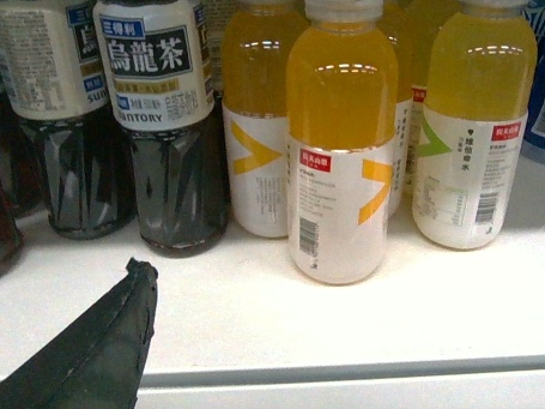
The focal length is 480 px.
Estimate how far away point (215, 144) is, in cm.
31.6
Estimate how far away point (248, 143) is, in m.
0.31
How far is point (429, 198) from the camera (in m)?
0.33
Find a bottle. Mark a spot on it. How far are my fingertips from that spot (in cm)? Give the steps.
Where the fingertips would meet: pixel (349, 272), depth ≈ 10.1 cm
Bottle: pixel (483, 55), depth ≈ 27.7 cm
Ahead = object depth - fingertip depth = 27.7 - 10.1 = 17.6 cm
Right of the fingertips ≈ 9.3 cm
Down from the fingertips ≈ -8.5 cm
Straight-line distance = √(ahead² + right² + down²) = √(17.6² + 9.3² + (-8.5)²) = 21.6 cm
